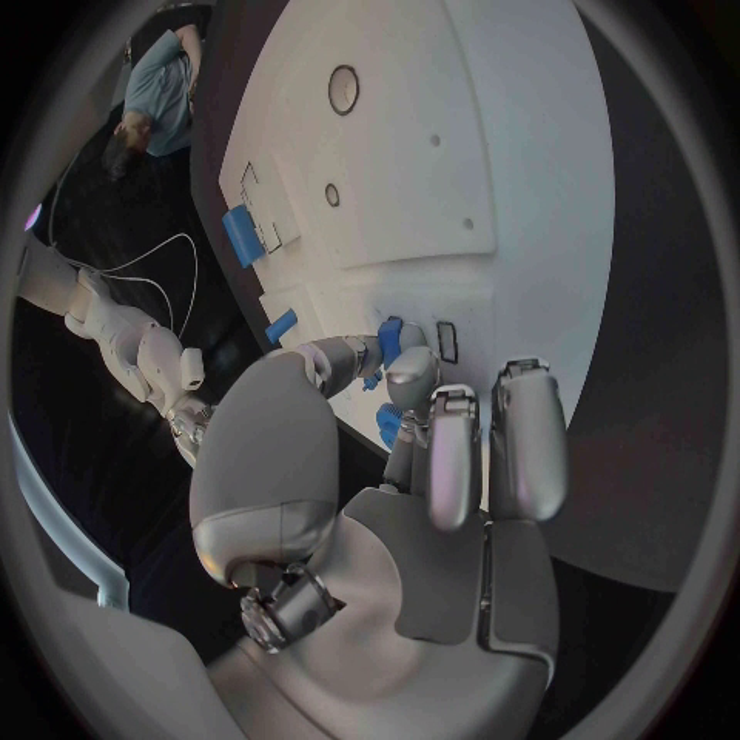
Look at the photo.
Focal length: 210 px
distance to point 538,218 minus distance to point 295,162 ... -2.4 inches
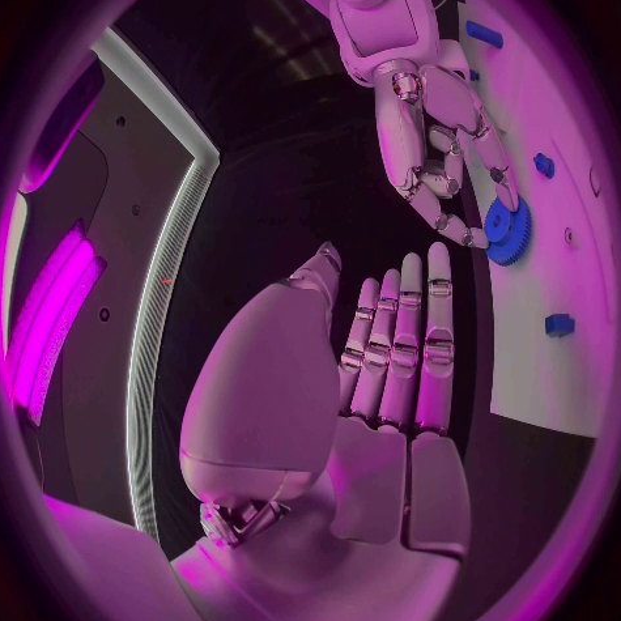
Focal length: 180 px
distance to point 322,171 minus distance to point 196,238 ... -10.5 inches
